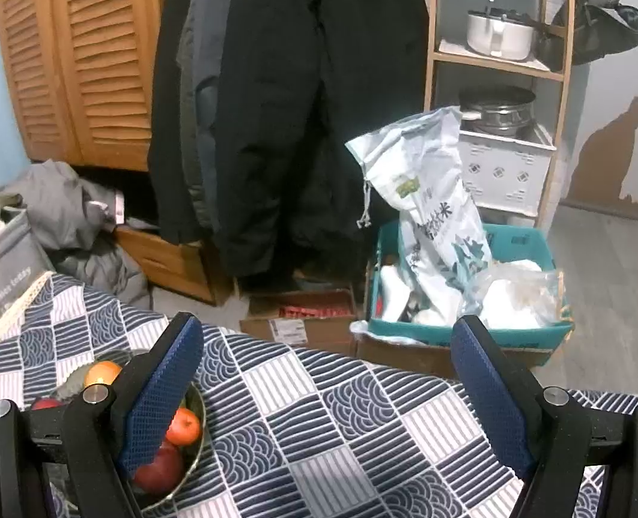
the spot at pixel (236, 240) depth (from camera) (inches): 26
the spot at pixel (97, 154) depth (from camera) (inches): 33
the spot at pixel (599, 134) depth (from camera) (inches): 47
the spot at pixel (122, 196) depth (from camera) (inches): 40
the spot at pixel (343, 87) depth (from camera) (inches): 22
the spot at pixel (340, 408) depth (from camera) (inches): 17
